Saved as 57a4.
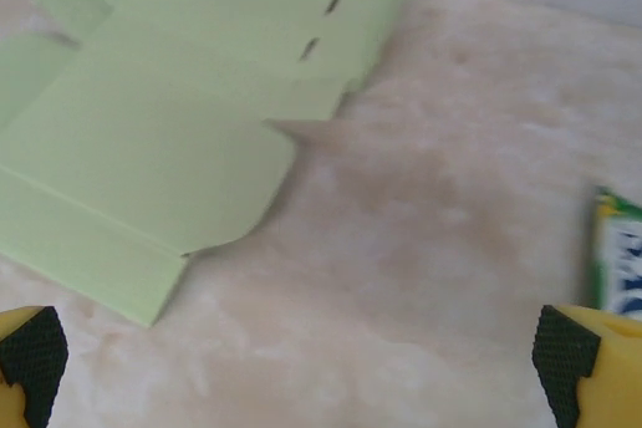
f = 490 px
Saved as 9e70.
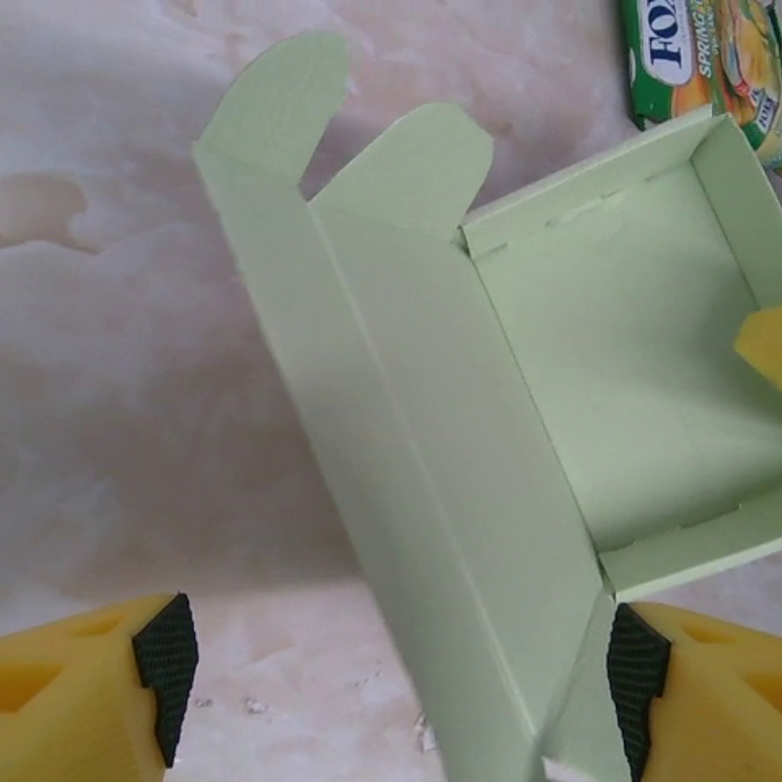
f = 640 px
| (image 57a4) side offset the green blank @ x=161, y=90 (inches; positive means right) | -4 |
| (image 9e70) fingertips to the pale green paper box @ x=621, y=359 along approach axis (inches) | 7 |
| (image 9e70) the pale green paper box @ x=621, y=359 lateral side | right |
